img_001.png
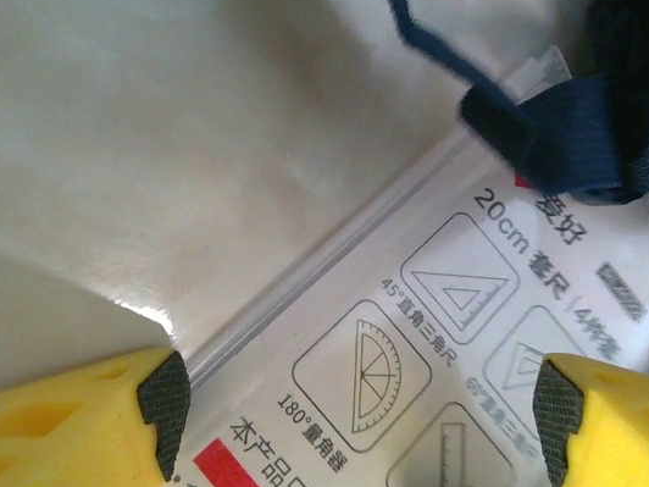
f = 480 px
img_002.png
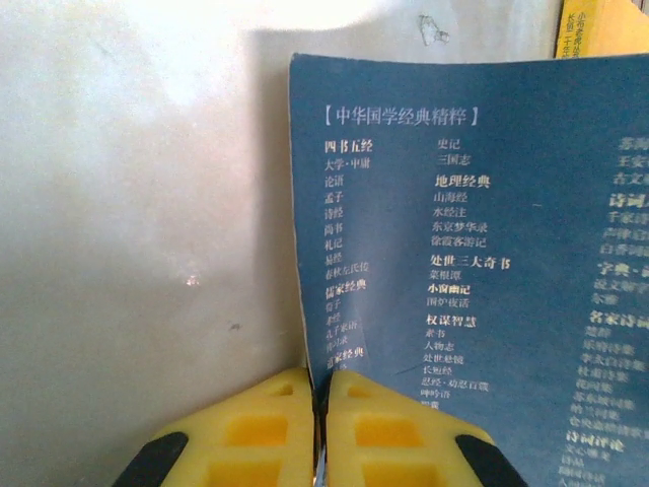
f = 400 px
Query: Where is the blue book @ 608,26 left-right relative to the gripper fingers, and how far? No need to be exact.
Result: 123 millimeters right
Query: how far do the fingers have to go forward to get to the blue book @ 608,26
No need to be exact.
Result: 126 millimeters
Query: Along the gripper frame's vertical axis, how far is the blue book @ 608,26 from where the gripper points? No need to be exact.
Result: 83 millimeters up
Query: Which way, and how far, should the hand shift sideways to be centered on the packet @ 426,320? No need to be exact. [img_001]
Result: 17 millimeters right
